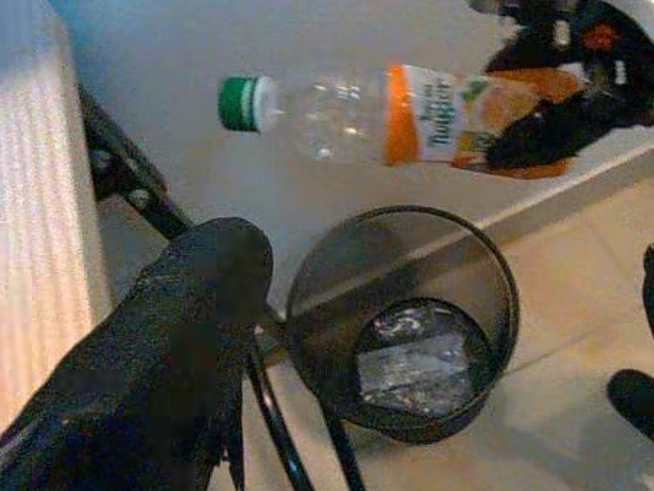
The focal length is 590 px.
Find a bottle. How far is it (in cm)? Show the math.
Pixel: (407, 113)
Opposite edges: (220, 114), (513, 123)
Apparent size = √((513 − 220)² + (123 − 114)²) = 293 px
True size ≈ 15.3 cm
Distance = focal length × true size ÷ apparent size = 590 × 15.3 ÷ 293 = 30.8 cm
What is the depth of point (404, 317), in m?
0.798
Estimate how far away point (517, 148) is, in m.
0.283
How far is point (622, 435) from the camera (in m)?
0.768
